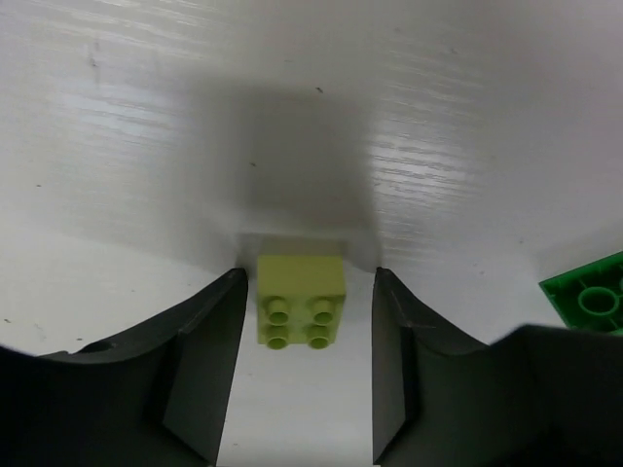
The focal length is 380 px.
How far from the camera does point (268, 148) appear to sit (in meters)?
0.115

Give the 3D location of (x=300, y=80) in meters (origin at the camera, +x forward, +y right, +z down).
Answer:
(0.102, -0.003, -0.042)

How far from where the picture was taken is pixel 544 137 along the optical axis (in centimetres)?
11.9

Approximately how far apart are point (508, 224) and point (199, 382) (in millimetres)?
120

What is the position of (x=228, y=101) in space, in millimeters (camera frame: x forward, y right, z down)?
(105, -23, -37)

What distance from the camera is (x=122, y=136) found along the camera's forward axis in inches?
4.29

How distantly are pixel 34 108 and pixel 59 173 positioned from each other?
0.020 m

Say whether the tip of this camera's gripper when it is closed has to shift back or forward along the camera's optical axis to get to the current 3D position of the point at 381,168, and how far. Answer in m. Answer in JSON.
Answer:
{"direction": "back", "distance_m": 0.027}

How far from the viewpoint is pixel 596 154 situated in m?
0.124

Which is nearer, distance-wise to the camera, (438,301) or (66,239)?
(66,239)

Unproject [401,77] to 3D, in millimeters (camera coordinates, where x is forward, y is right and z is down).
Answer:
(103, 24, -43)

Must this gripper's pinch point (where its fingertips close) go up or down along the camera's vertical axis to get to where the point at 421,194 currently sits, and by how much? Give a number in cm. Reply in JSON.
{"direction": "up", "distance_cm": 3.1}

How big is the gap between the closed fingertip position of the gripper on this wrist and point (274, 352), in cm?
5.8

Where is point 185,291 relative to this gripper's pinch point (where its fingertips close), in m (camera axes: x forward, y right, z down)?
(0.005, -0.045, 0.005)

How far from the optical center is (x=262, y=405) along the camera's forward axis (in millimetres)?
227

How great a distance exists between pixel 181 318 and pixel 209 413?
1.13 inches

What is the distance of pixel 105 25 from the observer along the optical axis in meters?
0.090

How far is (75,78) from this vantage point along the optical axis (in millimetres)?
98

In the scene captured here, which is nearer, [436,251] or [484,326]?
[436,251]

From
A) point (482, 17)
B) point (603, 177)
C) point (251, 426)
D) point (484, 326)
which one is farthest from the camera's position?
point (251, 426)

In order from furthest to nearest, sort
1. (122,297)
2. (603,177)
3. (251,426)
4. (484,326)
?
1. (251,426)
2. (484,326)
3. (122,297)
4. (603,177)

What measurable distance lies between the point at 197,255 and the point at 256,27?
0.267ft

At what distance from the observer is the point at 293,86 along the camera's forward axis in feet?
0.338

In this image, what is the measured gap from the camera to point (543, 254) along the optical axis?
0.508 feet

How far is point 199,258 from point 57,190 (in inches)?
1.97

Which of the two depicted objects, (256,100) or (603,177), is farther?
(603,177)

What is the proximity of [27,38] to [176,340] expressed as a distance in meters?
0.081
